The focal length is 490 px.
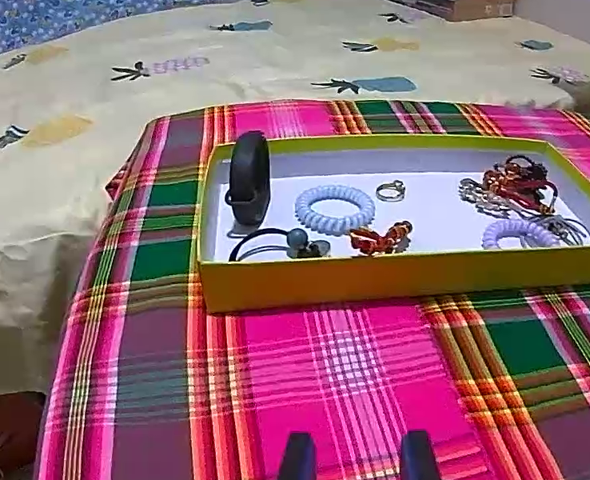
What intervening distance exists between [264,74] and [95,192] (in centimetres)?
44.1

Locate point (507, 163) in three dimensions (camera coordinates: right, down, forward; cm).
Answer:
(16.7, -6.6, 36.5)

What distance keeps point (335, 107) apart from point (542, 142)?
0.706 feet

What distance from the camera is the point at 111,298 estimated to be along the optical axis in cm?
27.7

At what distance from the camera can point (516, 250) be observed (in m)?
0.253

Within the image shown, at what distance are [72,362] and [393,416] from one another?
0.168 meters

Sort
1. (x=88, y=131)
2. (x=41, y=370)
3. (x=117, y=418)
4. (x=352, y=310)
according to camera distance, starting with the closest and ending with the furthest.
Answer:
(x=117, y=418) < (x=352, y=310) < (x=41, y=370) < (x=88, y=131)

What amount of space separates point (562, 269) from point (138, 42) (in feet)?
3.760

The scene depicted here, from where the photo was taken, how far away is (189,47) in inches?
41.59

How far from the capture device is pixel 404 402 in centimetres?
21.5

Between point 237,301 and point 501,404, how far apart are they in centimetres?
14.5

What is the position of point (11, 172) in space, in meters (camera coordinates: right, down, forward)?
(-0.381, -0.103, 0.579)

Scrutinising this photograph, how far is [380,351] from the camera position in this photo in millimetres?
240

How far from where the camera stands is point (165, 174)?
1.296ft

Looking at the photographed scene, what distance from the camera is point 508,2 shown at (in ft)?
4.716

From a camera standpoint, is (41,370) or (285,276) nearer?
(285,276)

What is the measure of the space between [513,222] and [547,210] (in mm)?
33

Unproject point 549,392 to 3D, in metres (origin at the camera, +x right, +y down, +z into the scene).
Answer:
(0.128, 0.074, 0.214)

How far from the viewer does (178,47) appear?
1061 mm

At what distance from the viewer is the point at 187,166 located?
1.331ft

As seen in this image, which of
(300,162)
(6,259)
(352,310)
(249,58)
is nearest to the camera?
(352,310)

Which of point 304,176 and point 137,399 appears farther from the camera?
point 304,176
